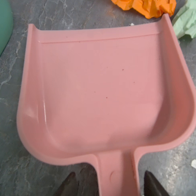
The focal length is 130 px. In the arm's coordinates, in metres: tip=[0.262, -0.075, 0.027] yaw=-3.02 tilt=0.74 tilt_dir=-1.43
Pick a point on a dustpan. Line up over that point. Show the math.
Dustpan: at (108, 87)
Spot straight below the gripper: (110, 178)
Error right in the image ≈ -0.001 m
Error up in the image ≈ 0.072 m
Image right, in the arm's axes = (cos(yaw), sin(yaw)) = (cos(-3.02), sin(-3.02)) = (-0.993, -0.121)
Image up, in the arm's axes = (-sin(yaw), cos(yaw)) = (0.121, -0.993)
Move = error right * image right + error up * image up = -0.001 * (-0.993, -0.121) + 0.072 * (0.121, -0.993) = (0.010, -0.071) m
Target = tip + move = (0.262, -0.075) + (0.010, -0.071) = (0.272, -0.146) m
Length of the move = sqrt(0.010^2 + (-0.071)^2) = 0.072 m
Lined up to begin with (within 0.02 m)? 0.072 >= 0.02, so no
